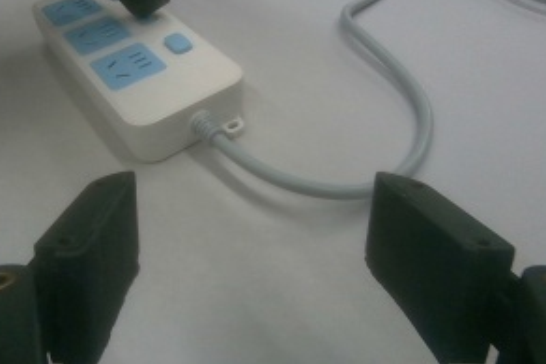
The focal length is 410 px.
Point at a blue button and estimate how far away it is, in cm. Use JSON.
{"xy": [62, 12], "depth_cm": 26.5}
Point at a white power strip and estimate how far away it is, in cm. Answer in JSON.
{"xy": [154, 73], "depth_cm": 21.5}
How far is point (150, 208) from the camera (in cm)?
19.7
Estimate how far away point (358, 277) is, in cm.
16.8
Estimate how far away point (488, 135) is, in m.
0.214
